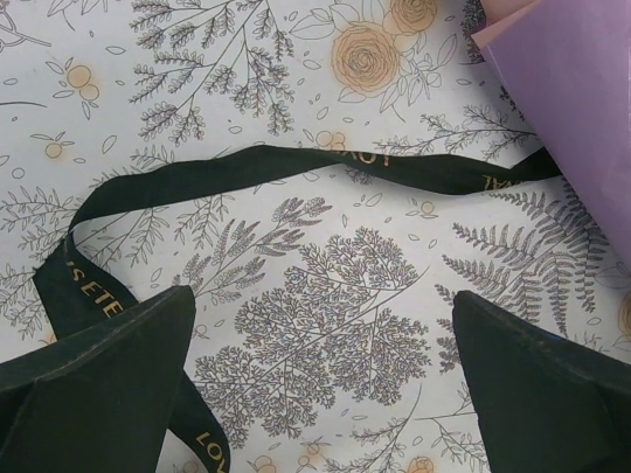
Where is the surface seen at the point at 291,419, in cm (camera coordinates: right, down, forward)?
(-1.4, 10.7, 26.7)

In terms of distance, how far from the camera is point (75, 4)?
0.249m

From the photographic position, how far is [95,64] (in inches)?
9.89

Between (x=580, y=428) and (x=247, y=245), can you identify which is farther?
(x=247, y=245)

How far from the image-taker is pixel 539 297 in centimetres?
27.5

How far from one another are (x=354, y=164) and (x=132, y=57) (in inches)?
5.30

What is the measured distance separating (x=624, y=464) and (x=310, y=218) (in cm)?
21.0

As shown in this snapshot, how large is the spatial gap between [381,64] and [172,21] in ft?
0.389

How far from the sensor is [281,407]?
26.6cm

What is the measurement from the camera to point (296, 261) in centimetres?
26.3

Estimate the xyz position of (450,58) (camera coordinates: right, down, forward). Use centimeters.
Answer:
(7.9, -10.3, 26.6)

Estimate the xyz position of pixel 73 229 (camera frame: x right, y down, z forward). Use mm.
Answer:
(-131, -4, 249)

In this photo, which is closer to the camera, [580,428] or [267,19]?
[580,428]

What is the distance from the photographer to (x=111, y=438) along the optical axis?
0.094 metres

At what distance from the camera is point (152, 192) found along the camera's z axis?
25.4 cm

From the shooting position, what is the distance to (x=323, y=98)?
26.1cm

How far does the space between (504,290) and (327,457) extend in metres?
0.146

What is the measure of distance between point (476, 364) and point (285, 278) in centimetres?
15.1

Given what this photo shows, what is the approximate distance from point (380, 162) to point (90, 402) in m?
0.196

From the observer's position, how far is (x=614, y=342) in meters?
0.280

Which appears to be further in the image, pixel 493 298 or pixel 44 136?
pixel 493 298
